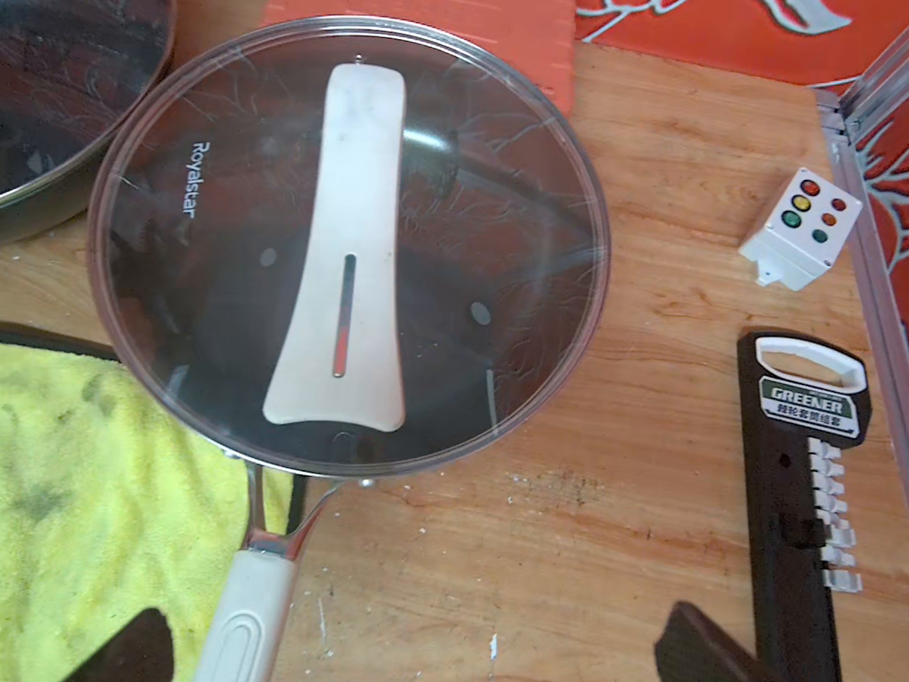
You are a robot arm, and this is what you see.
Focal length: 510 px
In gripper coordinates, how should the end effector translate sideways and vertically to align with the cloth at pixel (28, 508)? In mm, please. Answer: 244 mm left; 138 mm down
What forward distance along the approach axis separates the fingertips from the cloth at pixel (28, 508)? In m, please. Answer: 0.174 m
